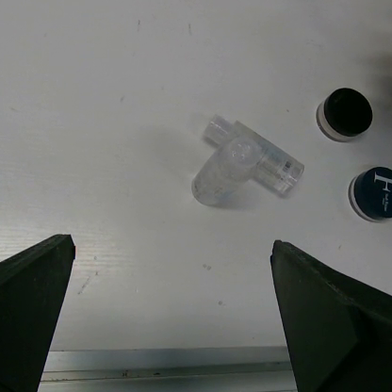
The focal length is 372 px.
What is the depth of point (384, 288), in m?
0.432
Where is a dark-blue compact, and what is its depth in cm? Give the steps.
Position in the image: (378, 193)
Endpoints: (366, 172), (390, 219)
Size in the image = √((390 − 366)² + (219 − 172)²) = 53 px
Real size ≈ 6.1 cm
Distance from the camera = focal length × real size ÷ size in the image = 372 × 6.1 ÷ 53 = 42.8 cm
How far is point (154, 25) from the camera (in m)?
0.450
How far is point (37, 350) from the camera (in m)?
0.117
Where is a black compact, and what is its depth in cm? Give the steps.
Position in the image: (345, 114)
Endpoints: (324, 133), (365, 97)
Size in the image = √((365 − 324)² + (133 − 97)²) = 55 px
Real size ≈ 6.8 cm
Distance from the camera = focal length × real size ÷ size in the image = 372 × 6.8 ÷ 55 = 46.0 cm
